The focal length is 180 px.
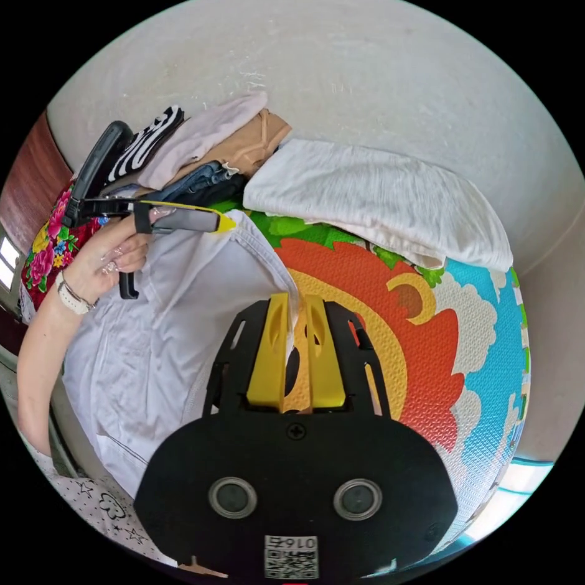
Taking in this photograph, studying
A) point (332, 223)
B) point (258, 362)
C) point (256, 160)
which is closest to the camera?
point (258, 362)

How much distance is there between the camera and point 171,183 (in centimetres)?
33.0

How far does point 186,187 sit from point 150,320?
12.30 inches

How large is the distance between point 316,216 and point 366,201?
3.42 inches

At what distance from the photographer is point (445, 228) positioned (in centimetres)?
21.8

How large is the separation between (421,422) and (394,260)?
255 millimetres

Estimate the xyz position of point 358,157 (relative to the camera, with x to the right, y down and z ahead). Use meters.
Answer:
(0.160, -0.334, 0.343)

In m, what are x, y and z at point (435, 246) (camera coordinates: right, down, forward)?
(0.220, -0.072, 0.213)

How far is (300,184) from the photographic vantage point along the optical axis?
0.302m

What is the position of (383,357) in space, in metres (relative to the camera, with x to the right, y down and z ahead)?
(0.119, 0.085, 0.204)

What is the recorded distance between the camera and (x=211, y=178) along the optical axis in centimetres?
34.5

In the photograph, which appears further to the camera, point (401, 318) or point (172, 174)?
point (172, 174)

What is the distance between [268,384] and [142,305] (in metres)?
0.319

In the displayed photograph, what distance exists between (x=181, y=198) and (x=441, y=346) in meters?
0.650

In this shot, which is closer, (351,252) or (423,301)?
(423,301)

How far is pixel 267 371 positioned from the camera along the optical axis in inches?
2.68

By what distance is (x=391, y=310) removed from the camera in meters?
0.231

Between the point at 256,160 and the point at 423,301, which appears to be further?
the point at 256,160

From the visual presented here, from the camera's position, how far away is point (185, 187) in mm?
334

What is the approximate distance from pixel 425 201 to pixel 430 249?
0.117m

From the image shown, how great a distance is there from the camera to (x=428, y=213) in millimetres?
235

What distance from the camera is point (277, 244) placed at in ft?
1.052

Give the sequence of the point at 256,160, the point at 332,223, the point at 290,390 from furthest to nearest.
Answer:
1. the point at 256,160
2. the point at 332,223
3. the point at 290,390
